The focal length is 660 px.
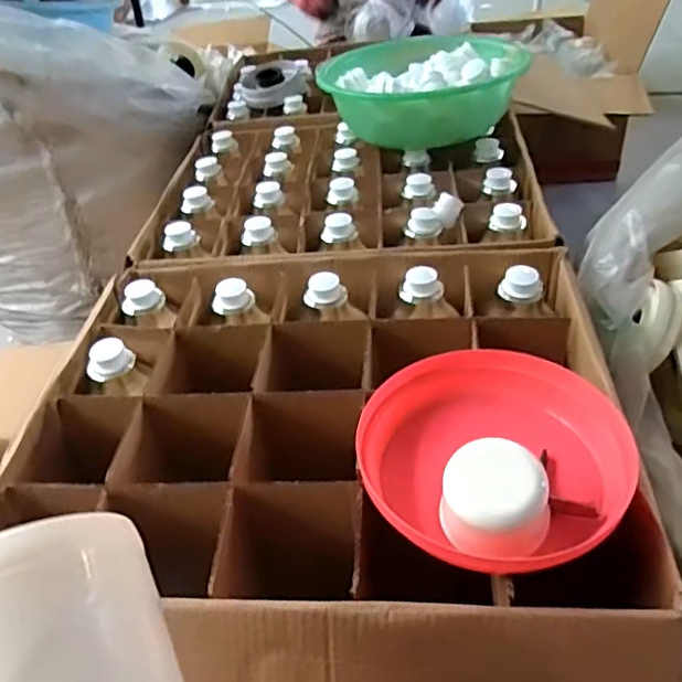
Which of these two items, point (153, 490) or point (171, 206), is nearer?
point (153, 490)

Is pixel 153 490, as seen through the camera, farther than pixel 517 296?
No

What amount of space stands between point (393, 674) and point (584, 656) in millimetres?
141

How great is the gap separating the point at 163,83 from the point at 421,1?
980mm

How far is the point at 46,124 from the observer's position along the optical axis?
1280 millimetres

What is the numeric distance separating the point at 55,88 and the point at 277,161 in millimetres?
467

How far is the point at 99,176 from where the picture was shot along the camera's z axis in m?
1.323

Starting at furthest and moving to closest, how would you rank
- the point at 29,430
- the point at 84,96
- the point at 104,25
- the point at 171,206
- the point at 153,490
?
the point at 104,25
the point at 84,96
the point at 171,206
the point at 29,430
the point at 153,490

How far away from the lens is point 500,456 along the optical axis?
0.508 meters

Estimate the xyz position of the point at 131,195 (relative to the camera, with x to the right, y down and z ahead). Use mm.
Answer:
(-435, -302, 1363)

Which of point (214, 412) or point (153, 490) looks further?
point (214, 412)

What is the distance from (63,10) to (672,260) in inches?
51.08

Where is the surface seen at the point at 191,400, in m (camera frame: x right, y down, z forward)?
(-0.162, 0.064, 0.710)

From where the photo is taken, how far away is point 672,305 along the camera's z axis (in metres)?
0.833

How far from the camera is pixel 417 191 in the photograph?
1.050 meters

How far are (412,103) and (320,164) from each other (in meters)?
0.244

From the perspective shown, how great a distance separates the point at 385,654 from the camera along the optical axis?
1.640 feet

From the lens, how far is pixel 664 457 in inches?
29.15

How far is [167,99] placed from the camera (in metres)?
1.355

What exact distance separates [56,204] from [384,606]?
3.651 feet

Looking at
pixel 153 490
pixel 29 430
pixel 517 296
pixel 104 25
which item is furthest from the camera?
pixel 104 25

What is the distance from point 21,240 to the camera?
134.5 centimetres

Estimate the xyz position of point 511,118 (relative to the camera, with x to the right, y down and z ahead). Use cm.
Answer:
(32.6, -42.6, 125.6)
